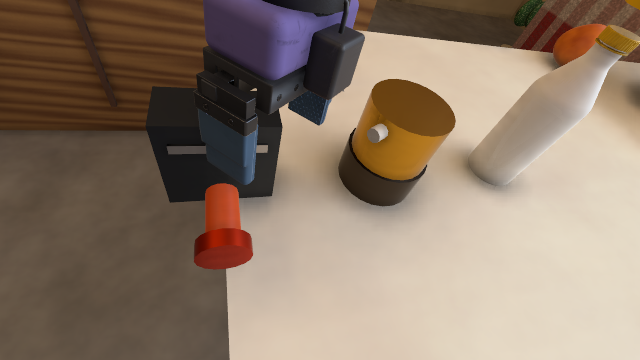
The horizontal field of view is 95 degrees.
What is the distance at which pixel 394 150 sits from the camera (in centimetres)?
30.8

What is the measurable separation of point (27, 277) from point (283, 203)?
3.260ft

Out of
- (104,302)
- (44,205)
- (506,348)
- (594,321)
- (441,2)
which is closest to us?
(506,348)

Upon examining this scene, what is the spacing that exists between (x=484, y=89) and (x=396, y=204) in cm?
42.6

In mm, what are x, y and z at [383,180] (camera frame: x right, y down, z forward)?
(73, 1, 339)

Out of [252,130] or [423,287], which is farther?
[423,287]

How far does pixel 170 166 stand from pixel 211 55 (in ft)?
0.463

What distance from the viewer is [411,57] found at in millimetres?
658

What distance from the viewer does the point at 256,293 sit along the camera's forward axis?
28.0 cm

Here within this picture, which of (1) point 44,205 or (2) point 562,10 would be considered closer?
(1) point 44,205

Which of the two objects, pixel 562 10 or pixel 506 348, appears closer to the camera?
pixel 506 348

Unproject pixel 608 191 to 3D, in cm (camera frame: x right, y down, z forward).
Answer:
(49.3, 2.0, 50.3)

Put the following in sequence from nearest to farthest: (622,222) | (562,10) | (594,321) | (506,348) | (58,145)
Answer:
1. (506,348)
2. (594,321)
3. (622,222)
4. (58,145)
5. (562,10)

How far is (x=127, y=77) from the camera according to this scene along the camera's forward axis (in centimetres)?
108.4

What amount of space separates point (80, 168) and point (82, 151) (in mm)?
88

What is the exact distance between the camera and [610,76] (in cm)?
85.9

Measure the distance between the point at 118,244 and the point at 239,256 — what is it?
3.167ft

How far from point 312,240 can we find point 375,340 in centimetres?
11.5

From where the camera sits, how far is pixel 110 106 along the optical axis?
116.0 cm

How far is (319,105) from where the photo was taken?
0.271m

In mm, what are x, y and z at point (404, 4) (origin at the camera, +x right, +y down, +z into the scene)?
(857, -1779, 2989)

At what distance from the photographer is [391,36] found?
70.5 centimetres

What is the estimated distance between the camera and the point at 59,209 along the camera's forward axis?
100.1cm
